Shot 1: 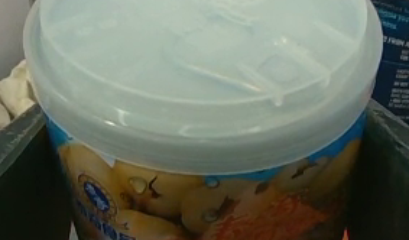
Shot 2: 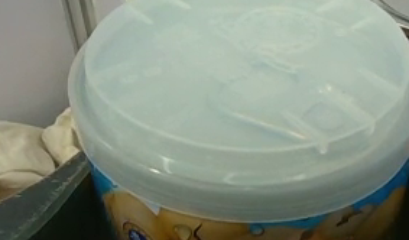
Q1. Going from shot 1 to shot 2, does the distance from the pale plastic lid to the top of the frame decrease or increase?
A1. increase

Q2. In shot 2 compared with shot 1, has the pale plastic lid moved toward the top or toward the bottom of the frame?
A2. toward the bottom

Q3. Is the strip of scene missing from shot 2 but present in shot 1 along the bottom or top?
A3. bottom

